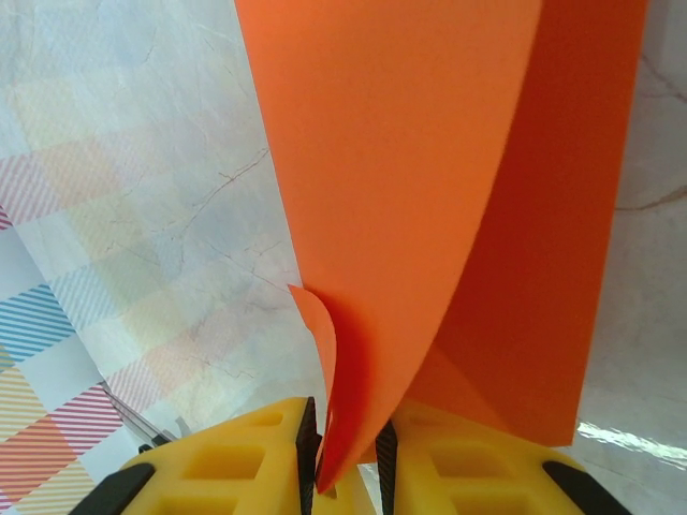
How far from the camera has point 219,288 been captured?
199mm

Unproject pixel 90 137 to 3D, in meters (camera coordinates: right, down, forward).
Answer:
(-0.132, -0.065, 0.223)

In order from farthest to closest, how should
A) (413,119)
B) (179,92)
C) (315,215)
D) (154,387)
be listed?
(154,387)
(179,92)
(315,215)
(413,119)

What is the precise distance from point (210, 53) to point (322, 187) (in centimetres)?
5.8

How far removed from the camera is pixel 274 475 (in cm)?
5.9

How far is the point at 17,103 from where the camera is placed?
0.281 m

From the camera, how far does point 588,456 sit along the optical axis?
10.1cm

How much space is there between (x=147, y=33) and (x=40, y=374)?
2.063 feet

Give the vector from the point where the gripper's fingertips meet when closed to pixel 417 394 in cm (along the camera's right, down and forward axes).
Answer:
(2.0, 0.1, 2.0)

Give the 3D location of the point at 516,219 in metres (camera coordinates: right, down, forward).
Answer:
(0.035, -0.008, 0.082)

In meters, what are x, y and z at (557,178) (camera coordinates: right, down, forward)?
(0.039, -0.014, 0.075)

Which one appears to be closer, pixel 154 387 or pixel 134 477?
pixel 134 477

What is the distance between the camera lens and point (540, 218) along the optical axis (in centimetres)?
8.0

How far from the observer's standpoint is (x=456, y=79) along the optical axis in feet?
0.257

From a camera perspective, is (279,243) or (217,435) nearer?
(217,435)

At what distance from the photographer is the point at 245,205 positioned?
6.00 inches

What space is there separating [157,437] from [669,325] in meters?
0.561

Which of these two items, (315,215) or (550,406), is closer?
(550,406)

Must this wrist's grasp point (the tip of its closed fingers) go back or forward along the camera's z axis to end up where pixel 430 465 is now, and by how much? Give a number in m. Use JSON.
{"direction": "back", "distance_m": 0.031}

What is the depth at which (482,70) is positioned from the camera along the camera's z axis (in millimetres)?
75

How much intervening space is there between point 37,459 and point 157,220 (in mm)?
596

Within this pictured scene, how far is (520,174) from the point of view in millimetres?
78

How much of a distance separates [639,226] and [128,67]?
176 mm

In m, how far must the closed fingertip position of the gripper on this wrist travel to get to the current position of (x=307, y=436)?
0.015

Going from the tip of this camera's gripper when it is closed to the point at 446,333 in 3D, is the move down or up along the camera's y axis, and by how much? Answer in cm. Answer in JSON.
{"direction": "up", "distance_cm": 1.7}

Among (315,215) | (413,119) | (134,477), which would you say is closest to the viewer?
(134,477)
